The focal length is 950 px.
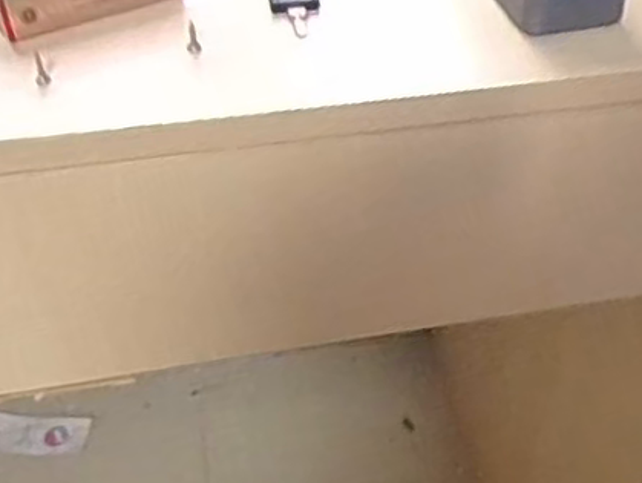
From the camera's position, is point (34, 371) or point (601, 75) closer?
point (601, 75)

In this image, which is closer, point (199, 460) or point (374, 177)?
point (374, 177)

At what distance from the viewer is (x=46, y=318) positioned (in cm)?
47.5

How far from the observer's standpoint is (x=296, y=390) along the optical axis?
1231 mm

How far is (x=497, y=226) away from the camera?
48.9 centimetres

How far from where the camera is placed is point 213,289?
0.495 m

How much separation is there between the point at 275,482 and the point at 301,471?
34 millimetres

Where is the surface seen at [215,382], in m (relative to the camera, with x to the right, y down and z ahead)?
(-0.136, 0.183, 1.257)

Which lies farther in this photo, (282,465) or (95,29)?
(282,465)

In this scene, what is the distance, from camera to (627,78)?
1.449ft

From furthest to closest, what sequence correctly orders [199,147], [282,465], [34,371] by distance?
[282,465]
[34,371]
[199,147]

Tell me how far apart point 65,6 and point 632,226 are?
12.18 inches

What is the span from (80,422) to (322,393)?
1.041ft

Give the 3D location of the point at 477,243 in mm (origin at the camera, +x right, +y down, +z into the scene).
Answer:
(83, 1, 498)

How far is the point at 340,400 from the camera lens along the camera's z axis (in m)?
1.221

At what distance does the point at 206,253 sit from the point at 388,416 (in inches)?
30.54

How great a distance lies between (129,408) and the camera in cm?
127.6

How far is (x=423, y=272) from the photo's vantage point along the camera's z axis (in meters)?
0.513

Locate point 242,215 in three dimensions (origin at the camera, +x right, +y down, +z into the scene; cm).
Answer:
(-3.7, -1.3, 46.9)

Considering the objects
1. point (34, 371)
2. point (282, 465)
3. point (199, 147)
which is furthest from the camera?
point (282, 465)

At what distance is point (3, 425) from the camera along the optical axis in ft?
4.094

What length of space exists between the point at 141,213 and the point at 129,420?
0.863 meters

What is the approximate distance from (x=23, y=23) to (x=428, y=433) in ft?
2.793
